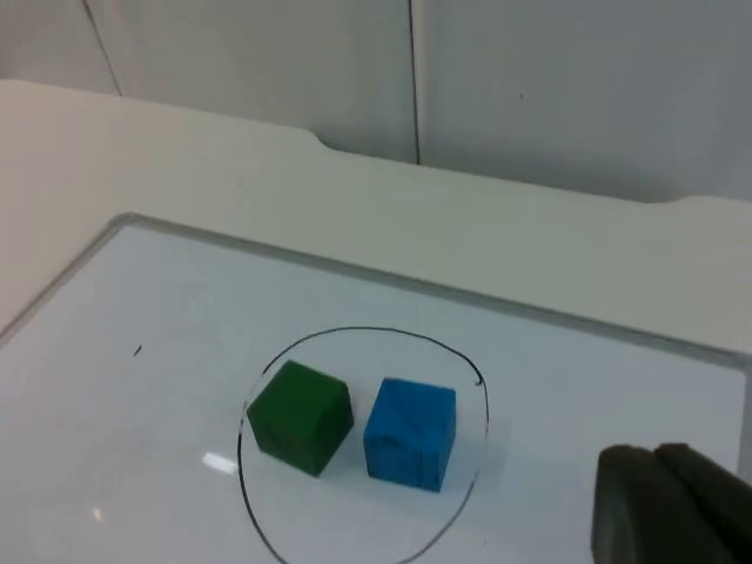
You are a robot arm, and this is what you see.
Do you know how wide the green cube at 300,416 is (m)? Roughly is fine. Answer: It's about 0.07 m across.
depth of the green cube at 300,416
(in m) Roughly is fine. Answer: I'd estimate 0.46 m.
